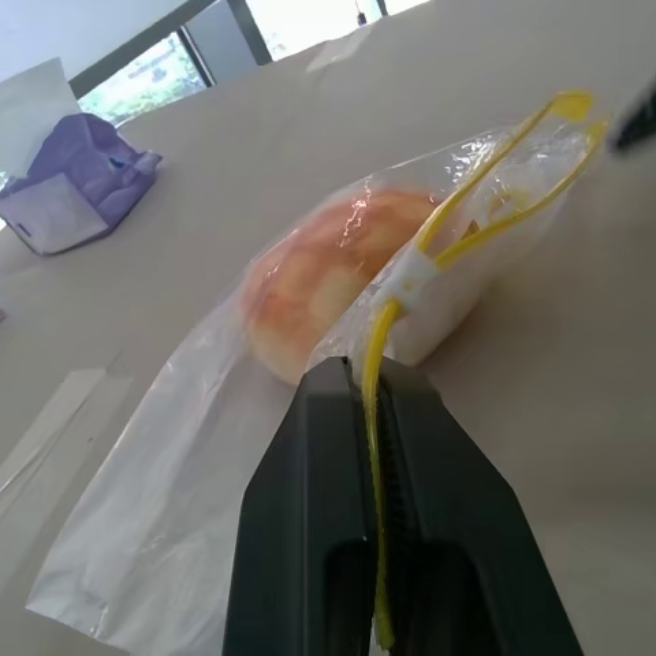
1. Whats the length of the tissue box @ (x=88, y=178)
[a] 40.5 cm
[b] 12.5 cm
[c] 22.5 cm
[b] 12.5 cm
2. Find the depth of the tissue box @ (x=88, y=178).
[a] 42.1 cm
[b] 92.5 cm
[a] 42.1 cm
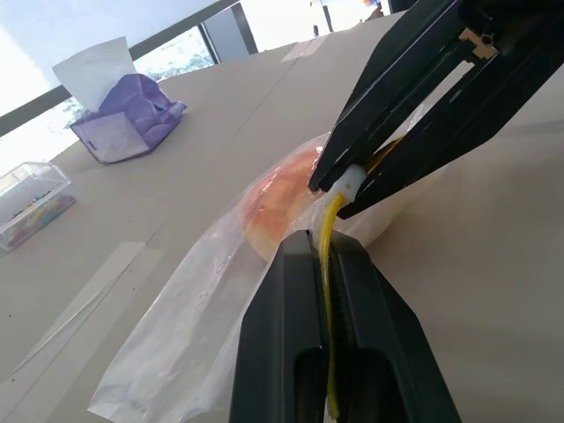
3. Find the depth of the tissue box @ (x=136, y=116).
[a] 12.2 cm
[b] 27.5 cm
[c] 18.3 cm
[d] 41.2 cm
[d] 41.2 cm
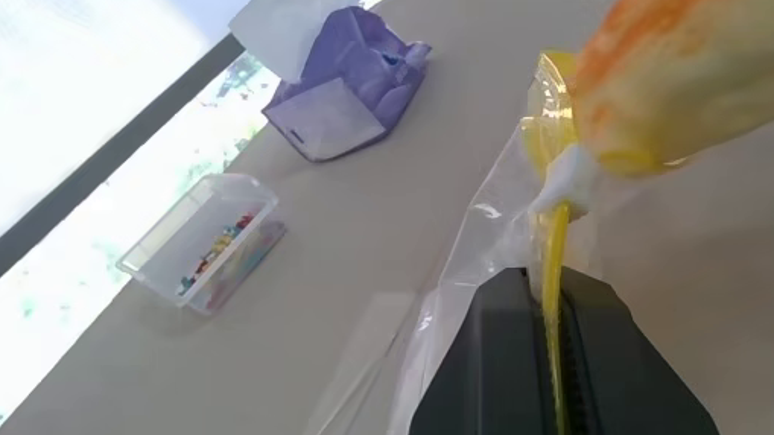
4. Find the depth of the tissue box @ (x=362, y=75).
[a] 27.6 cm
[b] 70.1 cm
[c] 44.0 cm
[c] 44.0 cm
